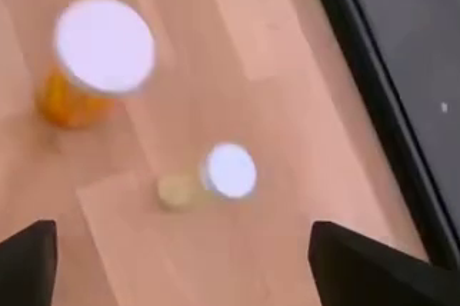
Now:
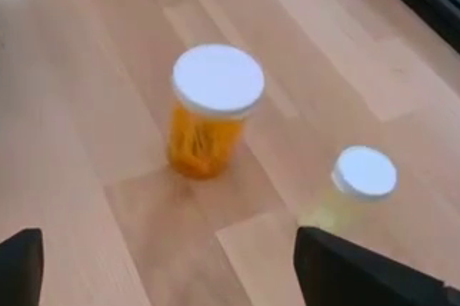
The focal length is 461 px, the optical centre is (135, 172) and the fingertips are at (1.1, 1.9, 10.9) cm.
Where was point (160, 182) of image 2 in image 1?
[23, 128]
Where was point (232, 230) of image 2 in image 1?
[93, 188]
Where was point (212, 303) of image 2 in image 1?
[66, 267]
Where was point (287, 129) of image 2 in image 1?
[164, 80]
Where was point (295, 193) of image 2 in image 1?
[159, 153]
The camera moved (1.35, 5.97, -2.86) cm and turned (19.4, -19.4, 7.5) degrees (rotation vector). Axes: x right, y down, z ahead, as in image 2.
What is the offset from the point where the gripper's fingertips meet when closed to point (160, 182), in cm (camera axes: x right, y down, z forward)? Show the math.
Match in image 1: (23, 128)
Lens distortion: small
Corrected for the turn = (23, 128) rotated by (-19.4, 19.4, -7.5) degrees = (187, 292)
Shift in y = 292 - 182 = 110 px
Pixels from centre = 292 - 172 = 120 px
Depth = (focal length × move down - pixels from centre × move ahead) / shift = (461 × 5.97 - 120 × (-2.86)) / 110 = (2752.17 - (-343.2)) / 110 = 3095.37 / 110 = 28.1 cm
Right of the camera = (x - centre x) × depth / focal length = (160 - 135) × 28.1 / 461 = 1.5 cm
Down from the camera = (y - centre y) × depth / focal length = (182 - 172) × 28.1 / 461 = 0.6 cm
From the fingertips = (right, down, depth) - fingertips = (1.5, 0.6, 28.1) - (1.1, 1.9, 10.9) = (0.4, -1.3, 17.2) cm
Is that point where the fingertips would close? no
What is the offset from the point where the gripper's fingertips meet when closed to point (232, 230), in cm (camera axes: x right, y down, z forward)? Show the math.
Match in image 1: (93, 188)
Lens distortion: small
Corrected for the turn = (93, 188) rotated by (-19.4, 19.4, -7.5) degrees = (270, 352)
Shift in y = 352 - 230 = 122 px
Pixels from centre = 352 - 172 = 180 px
Depth = (focal length × move down - pixels from centre × move ahead) / shift = (461 × 5.97 - 180 × (-2.86)) / 122 = (2752.17 - (-514.8)) / 122 = 3266.97 / 122 = 26.8 cm
Right of the camera = (x - centre x) × depth / focal length = (232 - 135) × 26.8 / 461 = 5.6 cm
Down from the camera = (y - centre y) × depth / focal length = (230 - 172) × 26.8 / 461 = 3.4 cm
From the fingertips = (right, down, depth) - fingertips = (5.6, 3.4, 26.8) - (1.1, 1.9, 10.9) = (4.5, 1.5, 15.9) cm
Is that point where the fingertips would close? no
